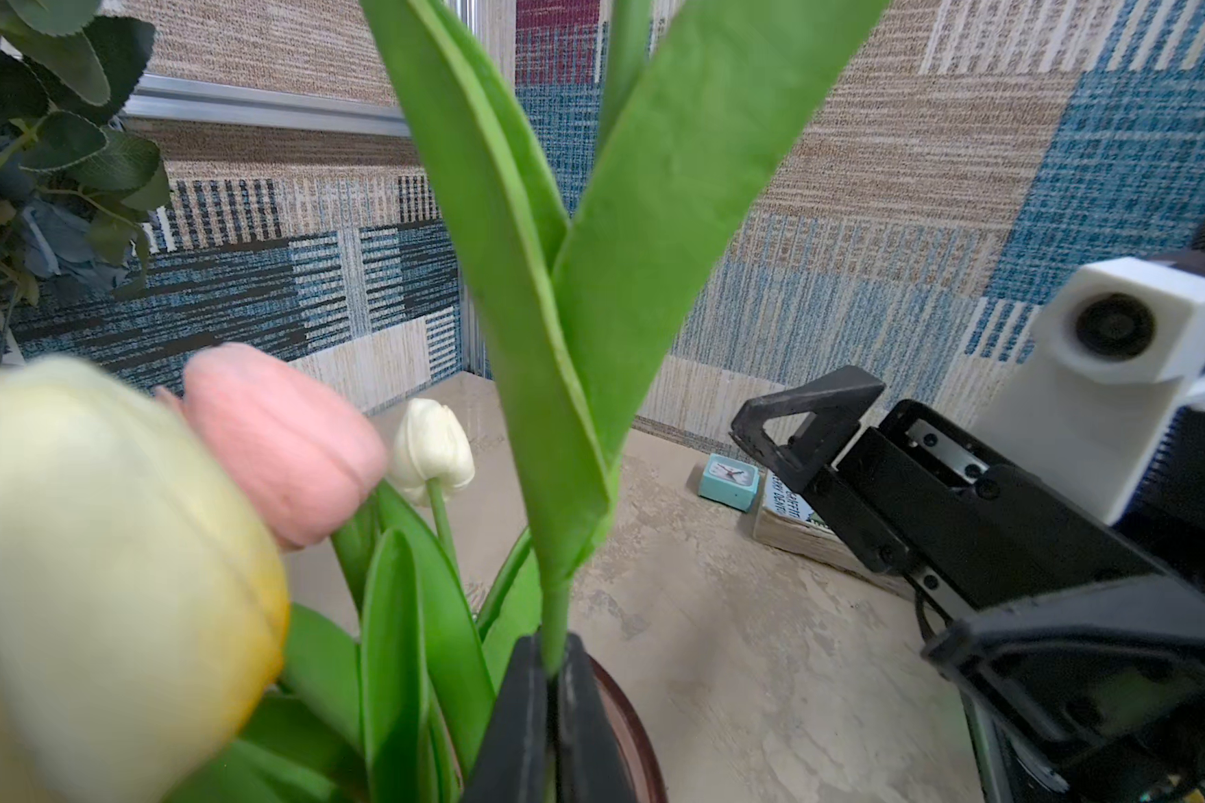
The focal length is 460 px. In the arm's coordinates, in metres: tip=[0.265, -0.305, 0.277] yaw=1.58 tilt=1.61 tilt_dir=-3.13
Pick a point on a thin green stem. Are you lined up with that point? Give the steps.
Thin green stem: pixel (432, 484)
Where the gripper would land, going straight down: (542, 663)
Error right in the image ~ -0.044 m
Error up in the image ~ 0.092 m
Image right, in the arm's axes = (cos(yaw), sin(yaw)) = (cos(1.58), sin(1.58)) = (-0.009, 1.000)
Image up, in the arm's axes = (-sin(yaw), cos(yaw)) = (-1.000, -0.009)
Move = error right * image right + error up * image up = -0.044 * (-0.009, 1.000) + 0.092 * (-1.000, -0.009) = (-0.092, -0.045) m
Target = tip + move = (0.265, -0.305) + (-0.092, -0.045) = (0.173, -0.350) m
Length of the move = sqrt((-0.092)**2 + (-0.045)**2) = 0.102 m
Lined up (within 0.02 m)? 0.102 >= 0.02, so no
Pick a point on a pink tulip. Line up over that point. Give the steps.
Pink tulip: pixel (300, 449)
Where the gripper would land, going straight down: (542, 663)
Error right in the image ~ -0.049 m
Error up in the image ~ 0.014 m
Image right, in the arm's axes = (cos(yaw), sin(yaw)) = (cos(1.58), sin(1.58)) = (-0.009, 1.000)
Image up, in the arm's axes = (-sin(yaw), cos(yaw)) = (-1.000, -0.009)
Move = error right * image right + error up * image up = -0.049 * (-0.009, 1.000) + 0.014 * (-1.000, -0.009) = (-0.014, -0.049) m
Target = tip + move = (0.265, -0.305) + (-0.014, -0.049) = (0.251, -0.354) m
Length of the move = sqrt((-0.014)**2 + (-0.049)**2) = 0.051 m
Already lined up (within 0.02 m)? 0.051 >= 0.02, so no
